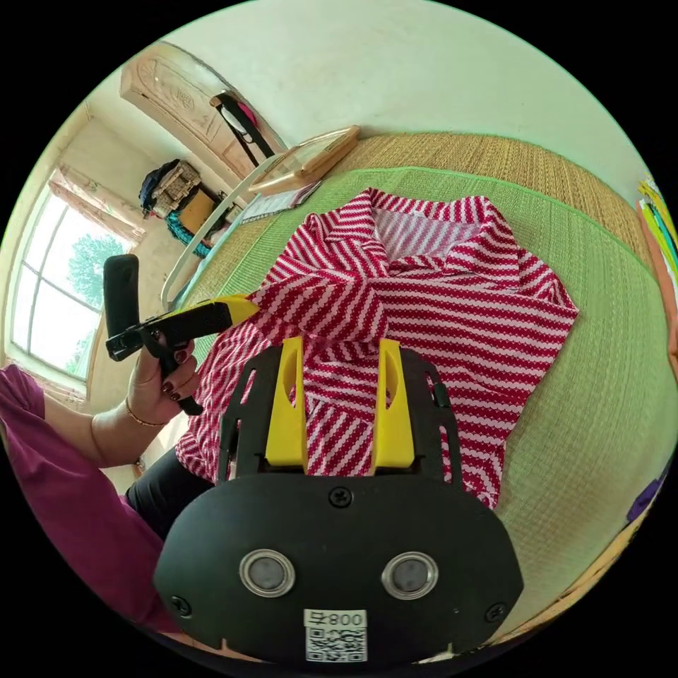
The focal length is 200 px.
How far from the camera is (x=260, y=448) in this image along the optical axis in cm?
6.2

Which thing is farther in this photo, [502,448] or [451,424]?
[502,448]

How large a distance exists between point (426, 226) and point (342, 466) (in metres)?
0.343

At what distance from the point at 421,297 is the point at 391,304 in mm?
37

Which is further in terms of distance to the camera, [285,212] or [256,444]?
[285,212]

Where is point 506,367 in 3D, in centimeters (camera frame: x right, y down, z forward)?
(16.6, 2.1, 15.3)

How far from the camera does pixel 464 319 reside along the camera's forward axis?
0.622ft

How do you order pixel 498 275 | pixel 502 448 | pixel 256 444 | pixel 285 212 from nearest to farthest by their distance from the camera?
pixel 256 444, pixel 502 448, pixel 498 275, pixel 285 212

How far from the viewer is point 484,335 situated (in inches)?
6.86

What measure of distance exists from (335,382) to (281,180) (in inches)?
23.49

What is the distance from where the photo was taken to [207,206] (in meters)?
1.500

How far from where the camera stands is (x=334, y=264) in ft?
0.977

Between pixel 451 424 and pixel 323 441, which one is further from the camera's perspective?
pixel 323 441

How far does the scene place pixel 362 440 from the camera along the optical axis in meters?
0.203

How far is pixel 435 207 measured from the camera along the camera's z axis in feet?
0.798

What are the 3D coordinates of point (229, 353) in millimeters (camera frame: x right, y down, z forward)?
(-212, 15, 355)

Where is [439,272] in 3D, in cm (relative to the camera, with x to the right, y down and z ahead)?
(12.7, -9.1, 21.9)

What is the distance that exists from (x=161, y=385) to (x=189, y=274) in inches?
116.02

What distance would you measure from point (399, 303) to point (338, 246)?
16.9 centimetres

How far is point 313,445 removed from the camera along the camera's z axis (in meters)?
0.226

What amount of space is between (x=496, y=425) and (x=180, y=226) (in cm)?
253.0

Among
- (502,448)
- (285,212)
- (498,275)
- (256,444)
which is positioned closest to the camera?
(256,444)

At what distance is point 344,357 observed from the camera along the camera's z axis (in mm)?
227
